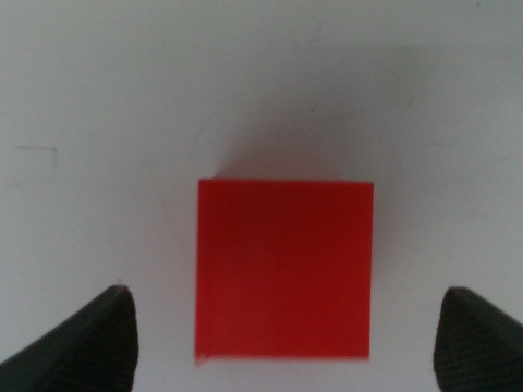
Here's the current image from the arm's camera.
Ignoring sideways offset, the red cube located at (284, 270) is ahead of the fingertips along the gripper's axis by 3cm.
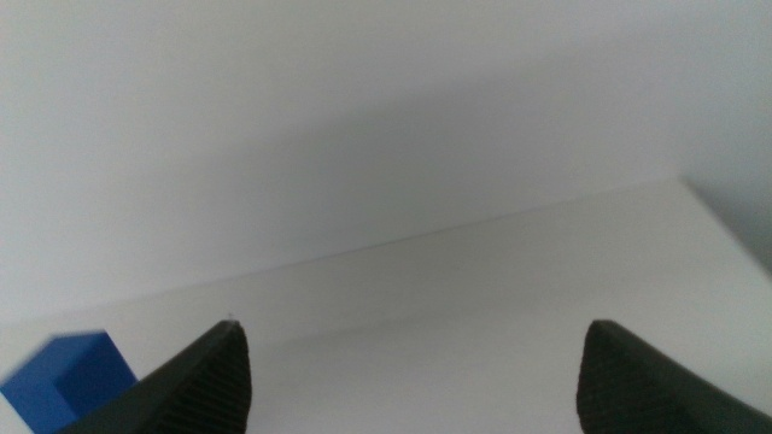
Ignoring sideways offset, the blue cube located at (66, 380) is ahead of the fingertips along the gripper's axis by 18cm.
